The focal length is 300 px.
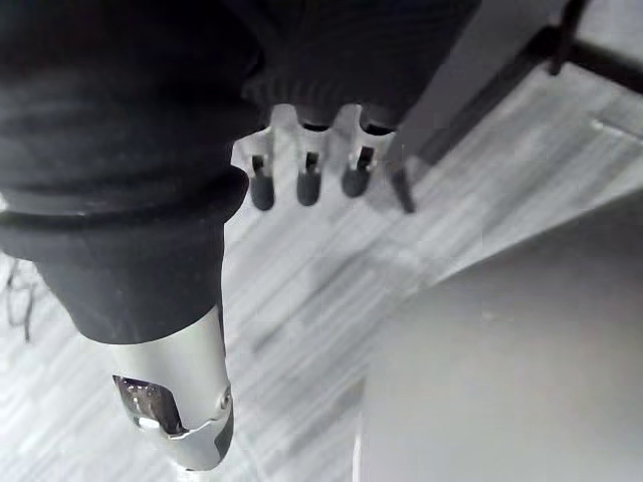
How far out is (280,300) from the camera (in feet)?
2.375

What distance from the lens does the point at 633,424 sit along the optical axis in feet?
0.241

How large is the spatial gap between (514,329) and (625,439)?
0.124ft

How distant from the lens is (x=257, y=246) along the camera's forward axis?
31.41 inches

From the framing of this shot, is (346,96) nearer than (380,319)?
Yes

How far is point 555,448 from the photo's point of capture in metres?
0.082

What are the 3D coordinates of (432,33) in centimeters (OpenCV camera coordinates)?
(2.7, -5.0, 6.9)

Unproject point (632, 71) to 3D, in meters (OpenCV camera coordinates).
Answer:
(0.545, -0.309, 0.496)

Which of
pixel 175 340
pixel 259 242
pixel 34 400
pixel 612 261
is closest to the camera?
pixel 175 340

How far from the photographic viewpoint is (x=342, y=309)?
2.167 feet

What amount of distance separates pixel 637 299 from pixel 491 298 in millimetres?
39

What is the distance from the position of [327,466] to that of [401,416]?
1.913 feet

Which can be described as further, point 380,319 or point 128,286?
point 380,319

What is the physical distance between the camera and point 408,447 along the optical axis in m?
0.109

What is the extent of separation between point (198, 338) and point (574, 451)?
0.332 feet

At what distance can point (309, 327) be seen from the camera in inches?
26.64

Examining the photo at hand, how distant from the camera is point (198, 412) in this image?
0.235 ft

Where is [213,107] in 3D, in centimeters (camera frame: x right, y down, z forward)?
(-1.4, -2.1, 4.4)

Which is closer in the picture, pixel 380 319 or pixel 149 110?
pixel 149 110

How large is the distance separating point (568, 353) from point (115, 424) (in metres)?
1.028

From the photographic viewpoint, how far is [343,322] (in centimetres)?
65.1

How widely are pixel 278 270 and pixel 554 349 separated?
678 millimetres

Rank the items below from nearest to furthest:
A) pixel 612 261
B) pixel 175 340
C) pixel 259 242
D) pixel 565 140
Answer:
pixel 175 340
pixel 612 261
pixel 565 140
pixel 259 242
